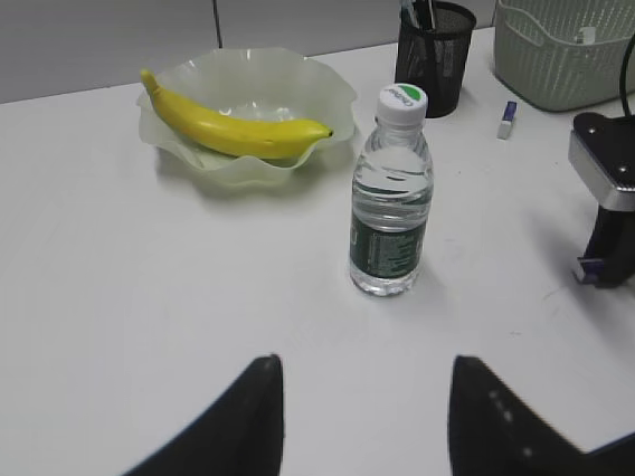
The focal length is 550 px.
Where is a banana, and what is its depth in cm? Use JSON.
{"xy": [235, 136], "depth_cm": 54.1}
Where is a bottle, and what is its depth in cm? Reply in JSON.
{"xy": [394, 168], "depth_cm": 36.5}
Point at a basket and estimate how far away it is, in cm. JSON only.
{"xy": [560, 49], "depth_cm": 58.5}
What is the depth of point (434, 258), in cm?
48.4
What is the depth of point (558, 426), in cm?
38.2
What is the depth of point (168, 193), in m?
0.530
